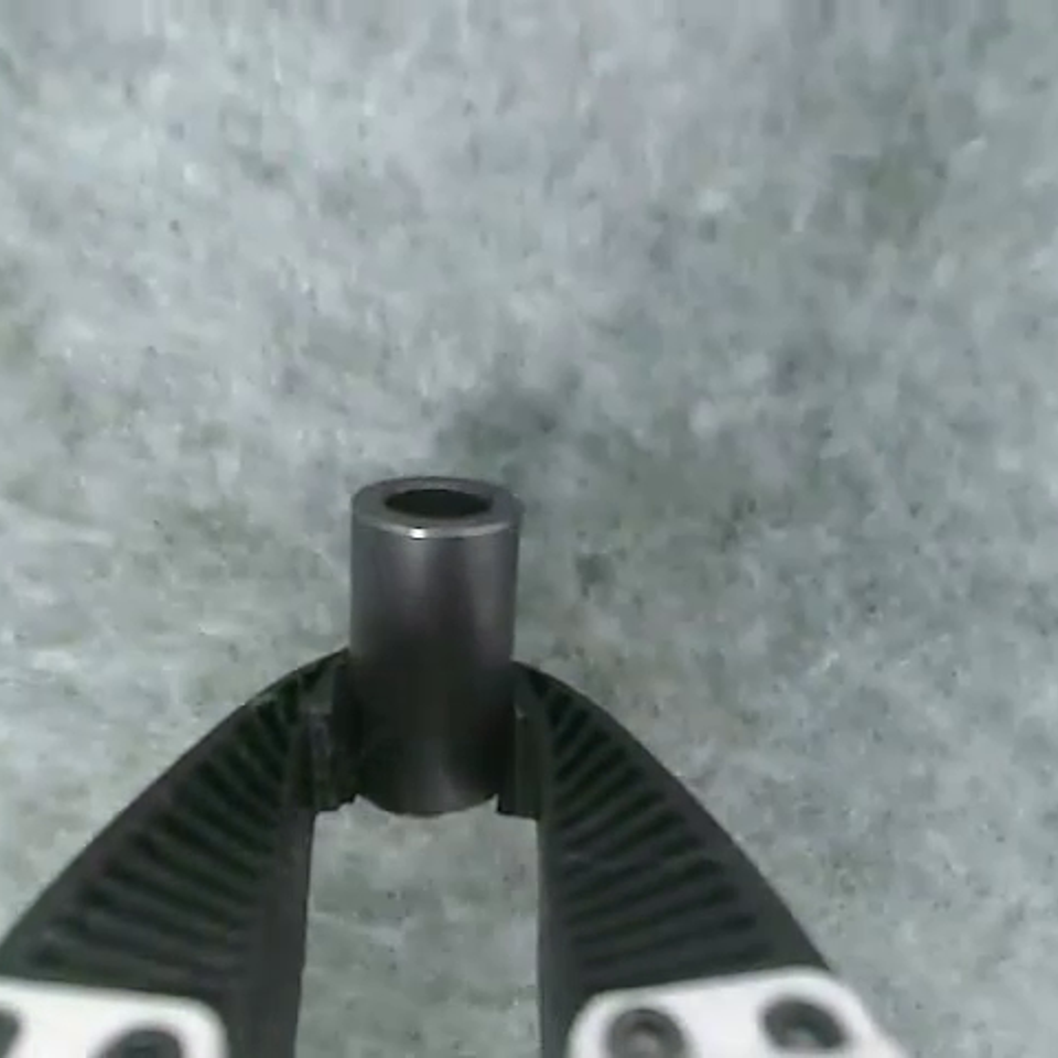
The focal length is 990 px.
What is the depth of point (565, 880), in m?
0.093
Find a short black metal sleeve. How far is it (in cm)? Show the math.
Pixel: (435, 620)
Opposite edges: (430, 814), (437, 477)
Apparent size = sqrt((437 - 430)**2 + (814 - 477)**2) = 337 px
Actual size ~ 4.0 cm
Depth = focal length * actual size / apparent size = 990 * 4.0 / 337 = 11.8 cm
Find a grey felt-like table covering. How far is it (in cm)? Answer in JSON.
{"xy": [827, 265], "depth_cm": 13.4}
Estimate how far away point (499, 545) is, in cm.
11.1
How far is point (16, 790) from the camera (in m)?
0.132
